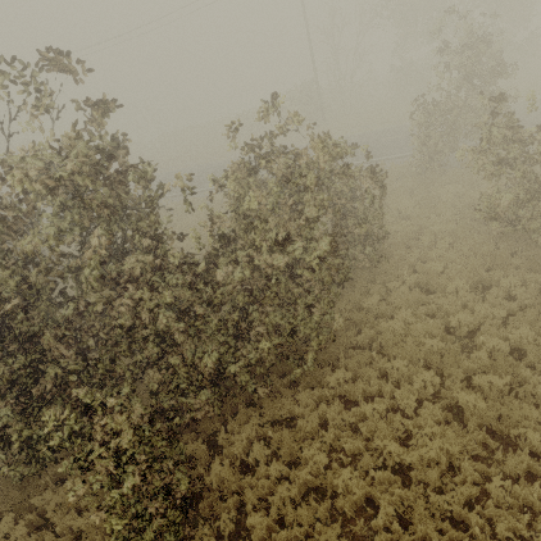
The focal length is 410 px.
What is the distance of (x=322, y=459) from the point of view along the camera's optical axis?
24.0 ft

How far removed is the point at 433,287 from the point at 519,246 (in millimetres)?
3221

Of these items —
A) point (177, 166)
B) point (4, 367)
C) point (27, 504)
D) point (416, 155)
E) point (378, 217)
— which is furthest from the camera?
point (177, 166)

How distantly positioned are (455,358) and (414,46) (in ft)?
109

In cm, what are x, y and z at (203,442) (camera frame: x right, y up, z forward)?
(-150, -391, 914)

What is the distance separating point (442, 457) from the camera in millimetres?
6601

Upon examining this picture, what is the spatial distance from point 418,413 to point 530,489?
230cm

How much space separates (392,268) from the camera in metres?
12.4

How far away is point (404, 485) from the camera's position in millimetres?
6934

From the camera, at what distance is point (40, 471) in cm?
927

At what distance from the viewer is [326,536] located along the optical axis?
6.01m

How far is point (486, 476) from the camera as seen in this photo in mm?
6649

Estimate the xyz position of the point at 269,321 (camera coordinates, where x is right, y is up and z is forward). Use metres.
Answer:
(0.01, -1.19, 9.45)

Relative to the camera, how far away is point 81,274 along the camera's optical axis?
905 cm

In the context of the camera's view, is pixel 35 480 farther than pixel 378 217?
No

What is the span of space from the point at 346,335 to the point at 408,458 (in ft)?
13.7

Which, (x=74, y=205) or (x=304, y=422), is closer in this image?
(x=74, y=205)

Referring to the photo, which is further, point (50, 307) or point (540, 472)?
point (50, 307)

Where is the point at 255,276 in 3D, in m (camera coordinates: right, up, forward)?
(-0.30, -0.15, 9.24)

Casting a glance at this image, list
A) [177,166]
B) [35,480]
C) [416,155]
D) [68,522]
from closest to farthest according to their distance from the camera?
[68,522]
[35,480]
[416,155]
[177,166]

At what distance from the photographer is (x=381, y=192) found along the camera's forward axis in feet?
40.5

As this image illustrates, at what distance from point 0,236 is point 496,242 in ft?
43.5

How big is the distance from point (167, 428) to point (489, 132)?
11191mm
